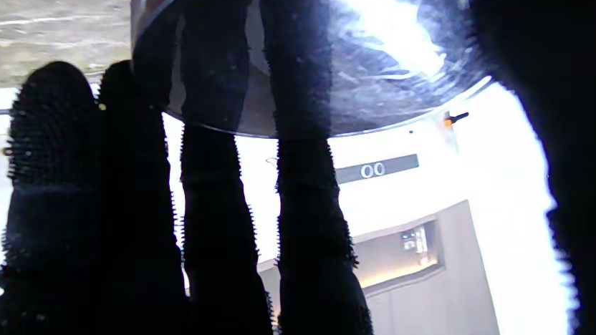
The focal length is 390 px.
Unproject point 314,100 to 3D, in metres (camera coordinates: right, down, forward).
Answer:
(0.004, -0.019, 0.113)

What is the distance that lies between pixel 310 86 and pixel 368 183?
77.6 centimetres

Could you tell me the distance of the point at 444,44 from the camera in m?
0.093

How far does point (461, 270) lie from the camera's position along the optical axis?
102.8 cm

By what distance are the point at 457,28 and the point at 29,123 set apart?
95 millimetres

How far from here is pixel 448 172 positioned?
1.030 m

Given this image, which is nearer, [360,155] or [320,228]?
[320,228]

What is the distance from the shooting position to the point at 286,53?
9.2 cm

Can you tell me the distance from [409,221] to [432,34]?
0.872 metres

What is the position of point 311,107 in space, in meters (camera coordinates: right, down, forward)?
(0.004, -0.018, 0.116)

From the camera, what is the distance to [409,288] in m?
0.909

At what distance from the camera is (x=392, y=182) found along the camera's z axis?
90.5cm

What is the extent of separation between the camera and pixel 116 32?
355 millimetres

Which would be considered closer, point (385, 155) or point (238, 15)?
point (238, 15)

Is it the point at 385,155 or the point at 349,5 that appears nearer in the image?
the point at 349,5

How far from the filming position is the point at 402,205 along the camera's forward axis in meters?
0.915

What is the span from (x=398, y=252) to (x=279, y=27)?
2.846 feet
